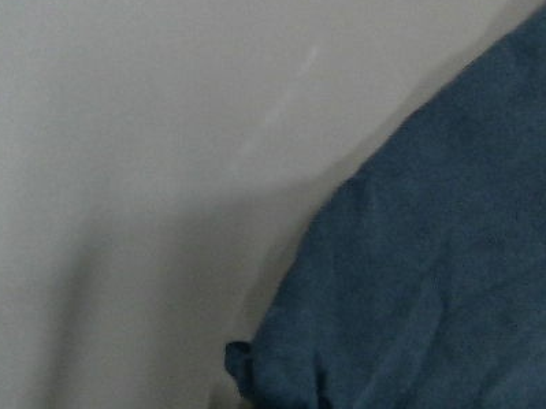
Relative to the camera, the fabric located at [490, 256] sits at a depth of 8.3 in.
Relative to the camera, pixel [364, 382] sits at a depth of 7.1 in.
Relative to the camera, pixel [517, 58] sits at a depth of 9.3 in.
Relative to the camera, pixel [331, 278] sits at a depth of 7.1 in.
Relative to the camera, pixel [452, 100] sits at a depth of 8.7 in.
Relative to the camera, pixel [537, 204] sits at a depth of 8.7 in.
